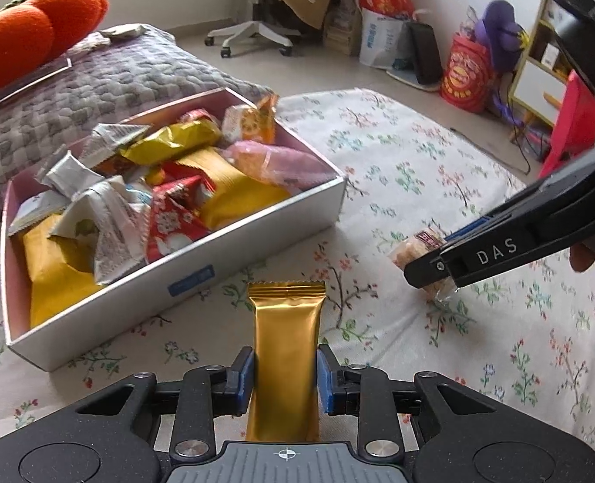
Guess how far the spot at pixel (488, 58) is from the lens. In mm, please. It's 1087 millimeters away.
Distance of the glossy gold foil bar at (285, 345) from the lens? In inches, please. Depth: 5.7 inches.
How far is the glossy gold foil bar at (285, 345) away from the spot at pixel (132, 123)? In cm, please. Around 26.5 centimeters, point to point.
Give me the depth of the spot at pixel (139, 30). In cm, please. Looks like 44.2 centimeters.
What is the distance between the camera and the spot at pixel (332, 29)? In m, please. Looks like 1.601 meters.
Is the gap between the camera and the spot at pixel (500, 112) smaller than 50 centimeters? No.
